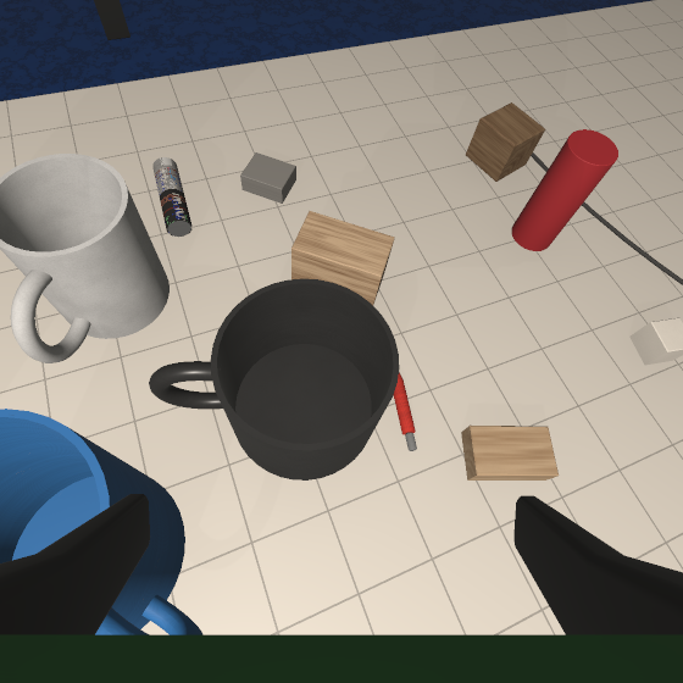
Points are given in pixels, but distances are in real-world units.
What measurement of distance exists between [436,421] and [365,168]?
0.742 ft

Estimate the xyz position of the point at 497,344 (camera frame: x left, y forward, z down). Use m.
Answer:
(-0.111, 0.322, 0.002)

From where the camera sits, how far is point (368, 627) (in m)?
0.238

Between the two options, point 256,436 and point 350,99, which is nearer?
point 256,436

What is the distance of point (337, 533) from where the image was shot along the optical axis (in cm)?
25.7

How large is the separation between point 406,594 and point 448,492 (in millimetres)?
61

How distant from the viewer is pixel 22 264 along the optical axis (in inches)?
8.96

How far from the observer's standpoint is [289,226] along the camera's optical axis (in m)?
0.353

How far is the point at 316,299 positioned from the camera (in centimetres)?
25.4

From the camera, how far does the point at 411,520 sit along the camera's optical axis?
0.865ft

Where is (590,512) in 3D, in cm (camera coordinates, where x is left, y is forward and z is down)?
(-15.2, 27.5, 10.4)

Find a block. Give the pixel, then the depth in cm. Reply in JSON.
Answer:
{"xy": [509, 453], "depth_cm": 26.9}

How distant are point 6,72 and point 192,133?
1517 millimetres

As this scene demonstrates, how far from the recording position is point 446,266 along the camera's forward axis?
0.349m

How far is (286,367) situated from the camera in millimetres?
295

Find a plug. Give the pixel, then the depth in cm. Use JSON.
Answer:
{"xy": [405, 414], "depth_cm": 28.4}

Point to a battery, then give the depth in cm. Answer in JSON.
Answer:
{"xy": [172, 198], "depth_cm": 33.2}

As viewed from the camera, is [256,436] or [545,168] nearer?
[256,436]

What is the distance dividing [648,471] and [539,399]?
78 mm

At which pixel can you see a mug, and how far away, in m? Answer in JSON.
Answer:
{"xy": [295, 376], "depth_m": 0.293}

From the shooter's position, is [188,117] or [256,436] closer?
[256,436]
